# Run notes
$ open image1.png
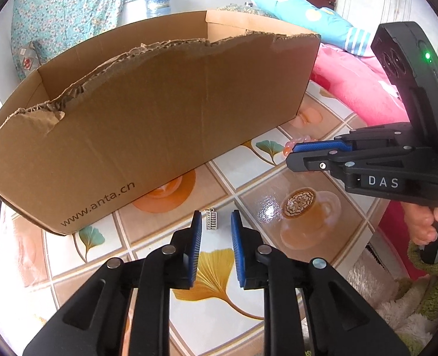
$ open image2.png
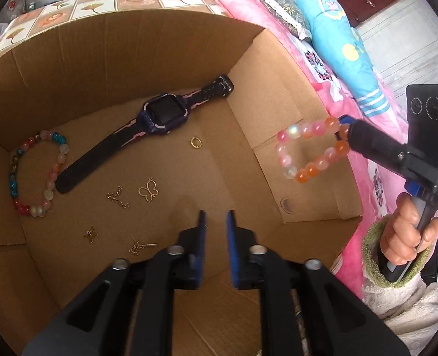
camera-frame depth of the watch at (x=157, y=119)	16.9 cm
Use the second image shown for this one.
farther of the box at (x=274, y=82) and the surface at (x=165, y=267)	The box at (x=274, y=82)
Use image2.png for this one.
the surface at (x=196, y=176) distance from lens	19.0 cm
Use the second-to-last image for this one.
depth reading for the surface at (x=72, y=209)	10.3 cm
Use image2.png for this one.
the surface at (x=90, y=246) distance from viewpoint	12.6 cm
